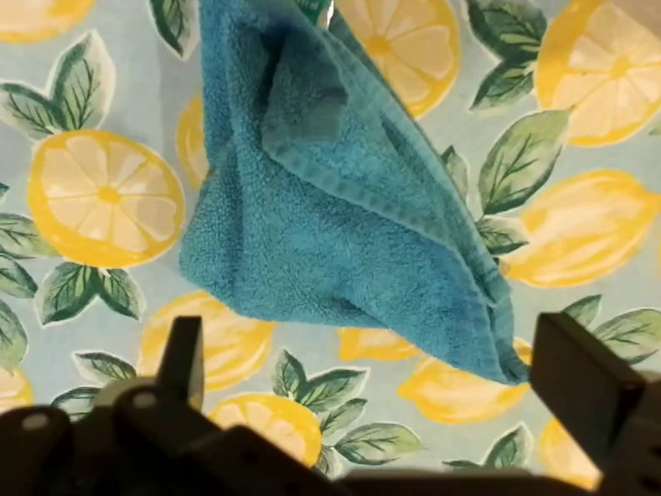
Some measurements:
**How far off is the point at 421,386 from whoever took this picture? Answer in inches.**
In this image, the depth of the point at 421,386 is roughly 15.1 in.

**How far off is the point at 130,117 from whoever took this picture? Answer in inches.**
In this image, the depth of the point at 130,117 is roughly 11.3 in.

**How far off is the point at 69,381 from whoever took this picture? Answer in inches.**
In this image, the depth of the point at 69,381 is roughly 13.5 in.

